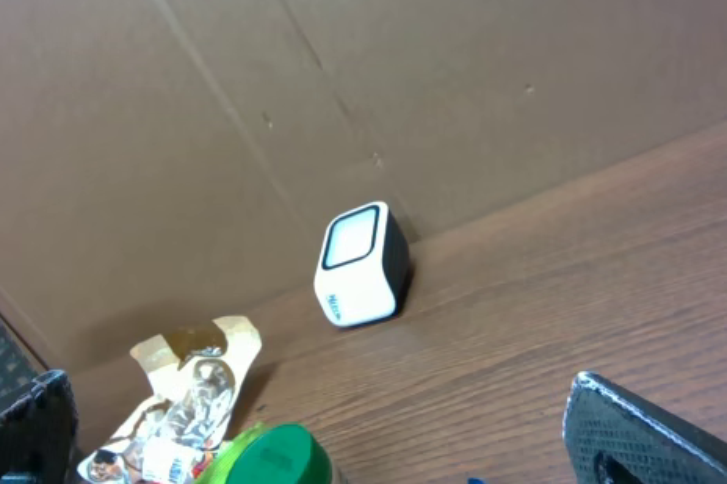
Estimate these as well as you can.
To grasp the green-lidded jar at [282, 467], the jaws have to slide left.
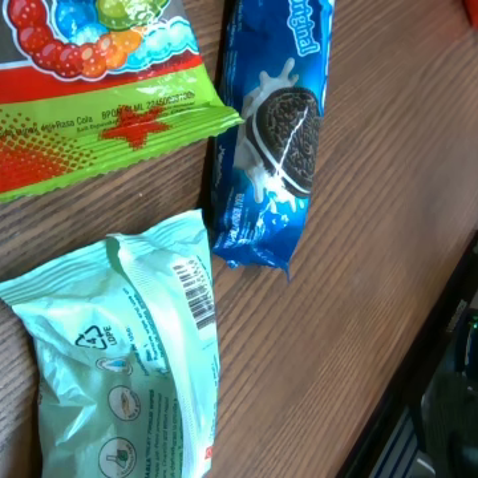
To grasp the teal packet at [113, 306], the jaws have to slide left.
